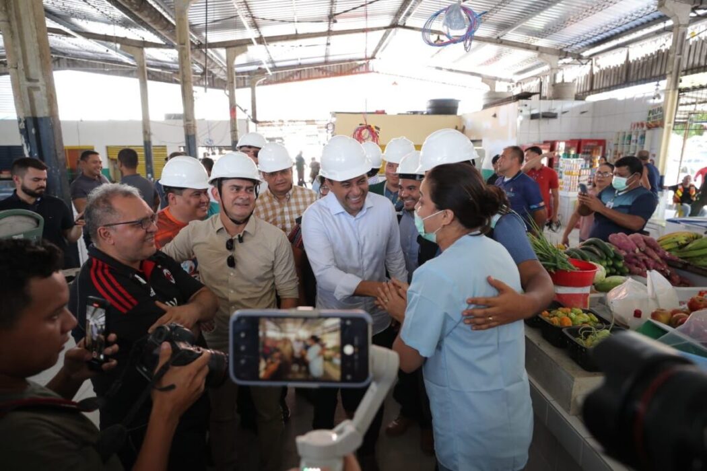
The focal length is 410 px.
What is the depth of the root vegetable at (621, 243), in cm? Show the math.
Opposite edges: (611, 234), (636, 252)
Real size ≈ 21.7 cm
Size in the image = √((636 - 611)² + (252 - 234)²) = 31 px
Depth = focal length × real size / size in the image = 410 × 21.7 / 31 = 287.0 cm
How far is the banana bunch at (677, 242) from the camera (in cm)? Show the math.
Opposite edges: (660, 246), (701, 234)
Real size ≈ 30.8 cm
Size in the image = √((701 - 660)² + (246 - 234)²) = 43 px
Depth = focal length × real size / size in the image = 410 × 30.8 / 43 = 293.7 cm
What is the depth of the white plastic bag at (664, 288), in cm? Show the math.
Opposite edges: (653, 270), (668, 309)
Real size ≈ 21.2 cm
Size in the image = √((668 - 653)² + (309 - 270)²) = 42 px
Depth = focal length × real size / size in the image = 410 × 21.2 / 42 = 207.0 cm
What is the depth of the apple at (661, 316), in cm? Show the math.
Opposite edges: (650, 316), (671, 316)
Real size ≈ 9.4 cm
Size in the image = 671 - 650 = 21 px
Depth = focal length × real size / size in the image = 410 × 9.4 / 21 = 183.5 cm
